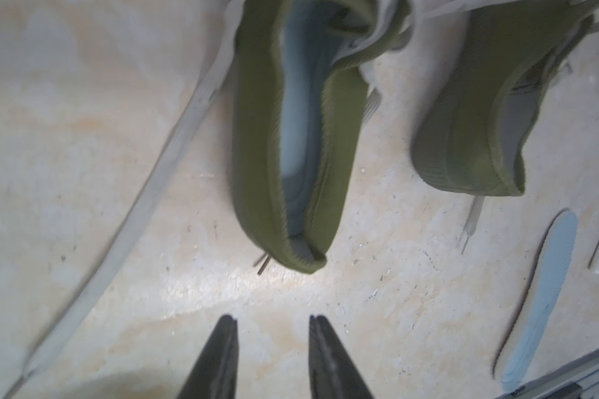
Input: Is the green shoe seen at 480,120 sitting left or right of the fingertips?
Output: To center on the green shoe seen at 480,120, the arm must translate right.
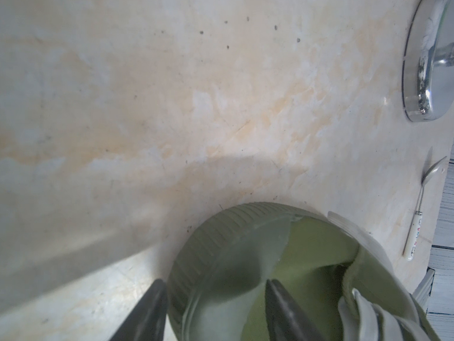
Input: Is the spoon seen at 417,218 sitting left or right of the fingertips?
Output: To center on the spoon seen at 417,218, the arm must translate right.
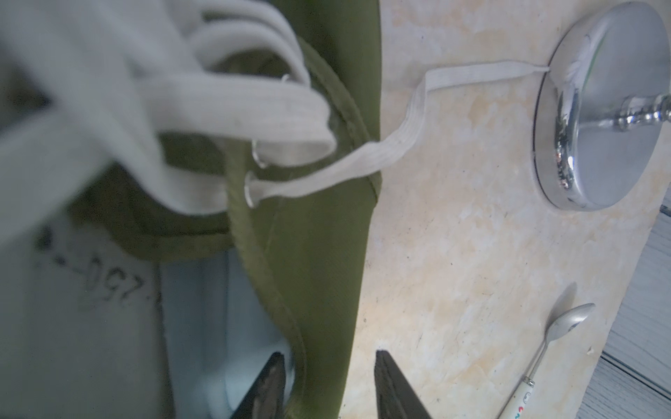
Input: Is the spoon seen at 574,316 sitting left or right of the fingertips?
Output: To center on the spoon seen at 574,316, the arm must translate right.
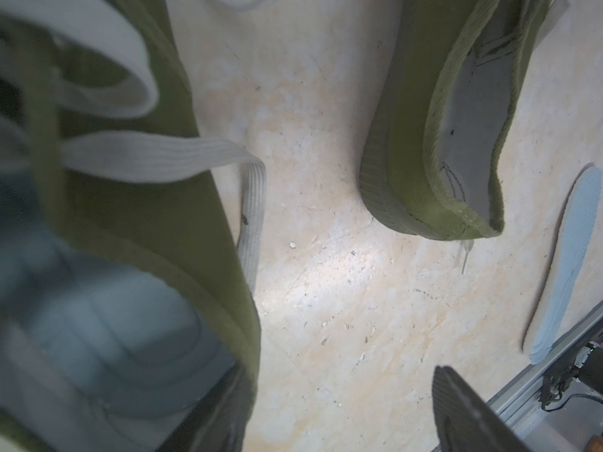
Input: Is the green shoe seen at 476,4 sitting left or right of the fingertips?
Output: To center on the green shoe seen at 476,4, the arm must translate right.
